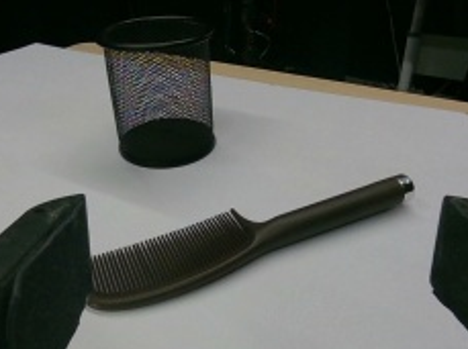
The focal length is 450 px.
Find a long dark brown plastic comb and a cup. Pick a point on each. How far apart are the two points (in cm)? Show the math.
Long dark brown plastic comb: at (146, 272), depth ≈ 25.1 cm
Cup: at (154, 45), depth ≈ 29.8 cm
Gap across the image ≈ 14.4 cm
Depth gap = 29.8 - 25.1 = 4.7 cm
Straight-line distance = √(gap across the image² + depth gap²) = √(14.4² + 4.7²) = 15.1 cm
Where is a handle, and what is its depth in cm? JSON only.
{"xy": [370, 198], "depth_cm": 28.2}
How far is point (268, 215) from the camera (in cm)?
29.9
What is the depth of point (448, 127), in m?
0.398
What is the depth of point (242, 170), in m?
0.349
